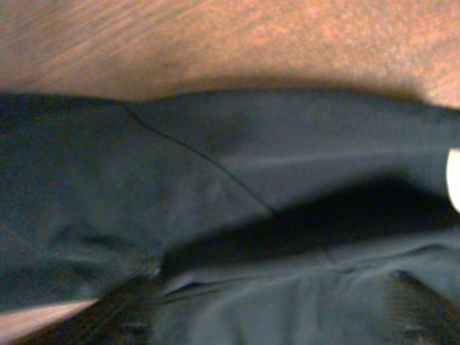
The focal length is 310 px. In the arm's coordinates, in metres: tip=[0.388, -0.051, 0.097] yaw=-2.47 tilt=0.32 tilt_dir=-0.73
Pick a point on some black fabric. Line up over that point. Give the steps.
Black fabric: at (266, 193)
Spot straight below the gripper: (283, 207)
Error right in the picture ≈ -0.011 m
Error up in the picture ≈ 0.010 m
Picture right, in the arm's axes = (cos(yaw), sin(yaw)) = (cos(-2.47), sin(-2.47)) = (-0.783, -0.622)
Picture up, in the arm's axes = (-sin(yaw), cos(yaw)) = (0.622, -0.783)
Move = error right × picture right + error up × picture up = -0.011 × (-0.783, -0.622) + 0.010 × (0.622, -0.783) = (0.015, -0.001) m
New position = tip + move = (0.388, -0.051) + (0.015, -0.001) = (0.403, -0.052) m
Length of the move = √(0.015² + (-0.001)²) = 0.015 m
Lined up before the move (within 0.02 m)? 0.015 < 0.02, so yes
